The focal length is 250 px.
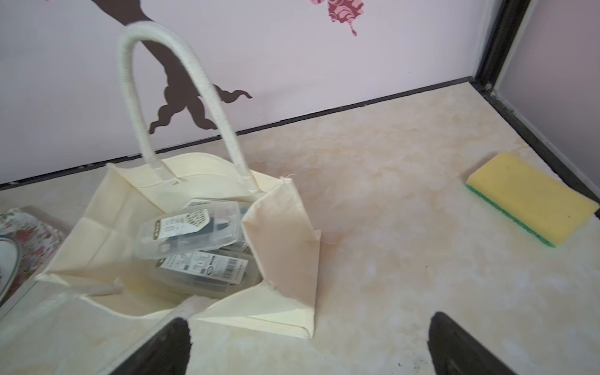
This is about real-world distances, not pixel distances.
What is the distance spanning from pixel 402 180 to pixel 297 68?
0.289 metres

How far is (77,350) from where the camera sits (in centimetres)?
32.5

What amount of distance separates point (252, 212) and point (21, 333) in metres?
0.410

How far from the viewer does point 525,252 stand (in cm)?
27.9

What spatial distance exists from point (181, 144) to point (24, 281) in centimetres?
33.0

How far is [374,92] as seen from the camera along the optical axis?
1.730ft

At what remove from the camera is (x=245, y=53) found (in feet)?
1.533

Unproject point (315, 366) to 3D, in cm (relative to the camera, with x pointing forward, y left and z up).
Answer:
(25.9, -1.7, -17.8)

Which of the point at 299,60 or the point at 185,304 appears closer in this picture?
the point at 185,304

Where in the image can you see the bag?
(286, 246)

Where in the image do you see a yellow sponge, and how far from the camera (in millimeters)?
(532,200), 295 millimeters

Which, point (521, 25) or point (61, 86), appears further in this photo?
point (61, 86)

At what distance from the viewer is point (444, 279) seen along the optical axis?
0.282 meters

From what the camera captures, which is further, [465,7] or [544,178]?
[465,7]

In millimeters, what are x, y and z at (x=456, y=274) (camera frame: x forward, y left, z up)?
(282, -185, -96)

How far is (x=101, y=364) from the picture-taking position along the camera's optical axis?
0.308m

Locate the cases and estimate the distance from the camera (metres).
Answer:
(191, 227), 0.275 metres

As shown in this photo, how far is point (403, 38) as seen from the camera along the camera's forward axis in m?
0.464

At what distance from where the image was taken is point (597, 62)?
0.324m

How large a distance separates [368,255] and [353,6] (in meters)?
0.393
